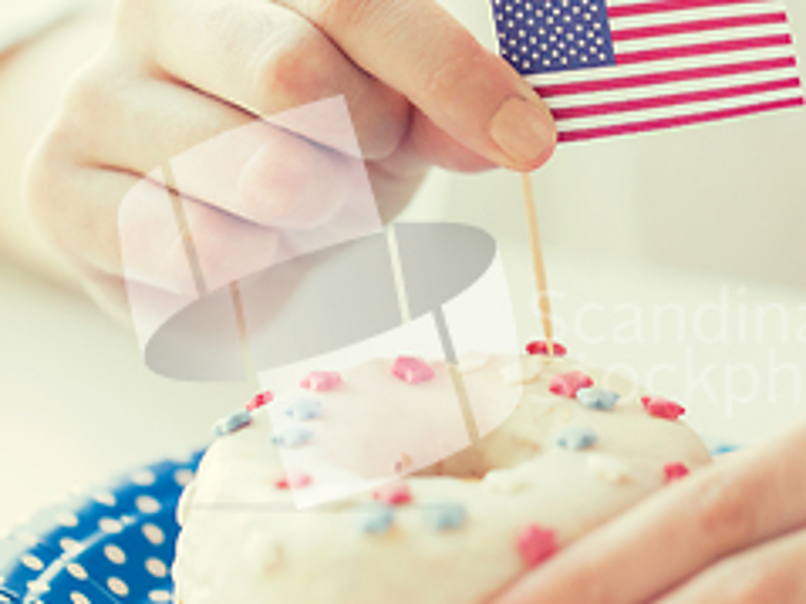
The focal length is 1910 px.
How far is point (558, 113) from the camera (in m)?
0.37
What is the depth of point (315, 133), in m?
0.37
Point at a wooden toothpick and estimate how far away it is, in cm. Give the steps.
Pixel: (537, 261)
Edges: (524, 173), (551, 345)
Apparent span = √((551 - 524)² + (345 - 173)²) = 174 px
Real span ≈ 3.3 cm
Distance from the camera = focal length · real span / apparent span = 1910 · 3.3 / 174 = 36.2 cm
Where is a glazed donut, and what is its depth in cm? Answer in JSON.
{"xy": [403, 544], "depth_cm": 29.7}
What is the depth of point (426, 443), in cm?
34.3
